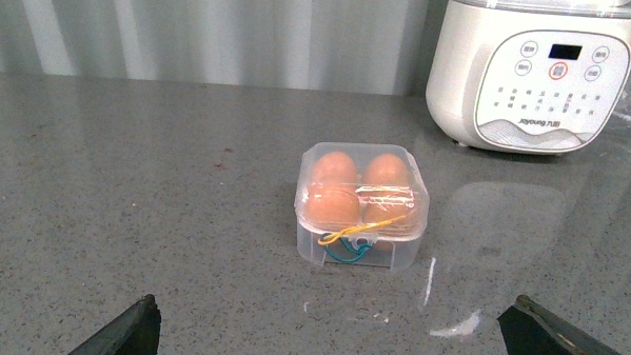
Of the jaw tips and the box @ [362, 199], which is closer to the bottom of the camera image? The jaw tips.
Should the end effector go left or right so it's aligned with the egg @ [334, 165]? Right.
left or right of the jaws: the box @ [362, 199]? Right.
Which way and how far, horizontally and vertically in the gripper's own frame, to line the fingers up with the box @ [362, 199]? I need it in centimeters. 4.3 cm right, then 7.1 cm down.
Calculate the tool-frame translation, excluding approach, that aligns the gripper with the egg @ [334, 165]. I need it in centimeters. 2.6 cm right, then 6.4 cm down.
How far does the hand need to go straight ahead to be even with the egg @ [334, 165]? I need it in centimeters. 24.7 cm.
